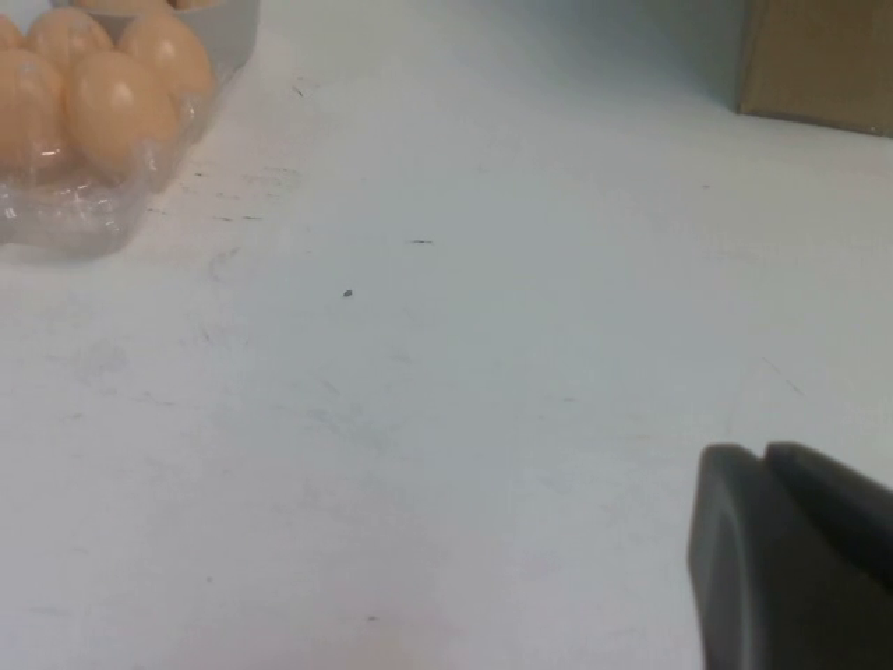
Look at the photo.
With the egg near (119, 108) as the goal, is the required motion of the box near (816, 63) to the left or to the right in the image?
left
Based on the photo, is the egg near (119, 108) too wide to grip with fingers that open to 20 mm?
Yes.
